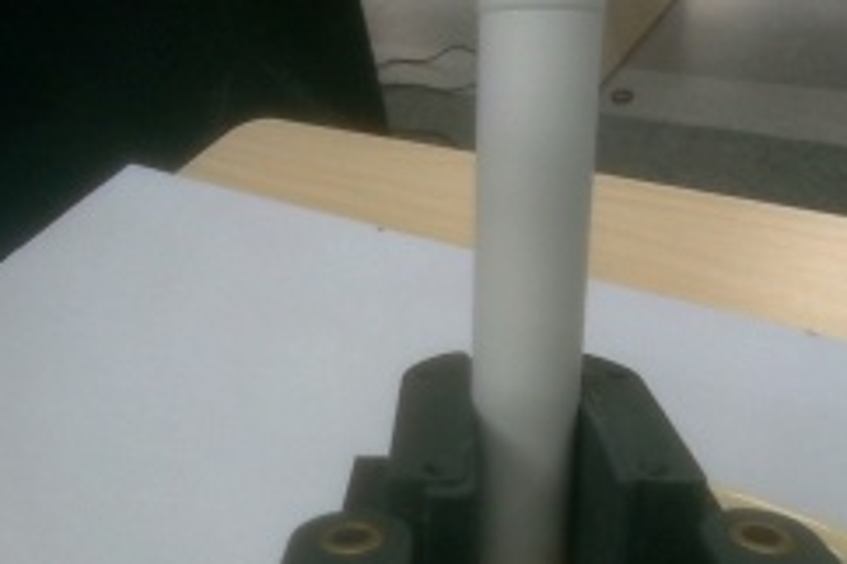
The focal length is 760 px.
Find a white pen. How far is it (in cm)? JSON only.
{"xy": [523, 296], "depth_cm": 8.7}
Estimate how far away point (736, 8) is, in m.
1.875
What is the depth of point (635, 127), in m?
1.602
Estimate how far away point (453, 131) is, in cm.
172.7
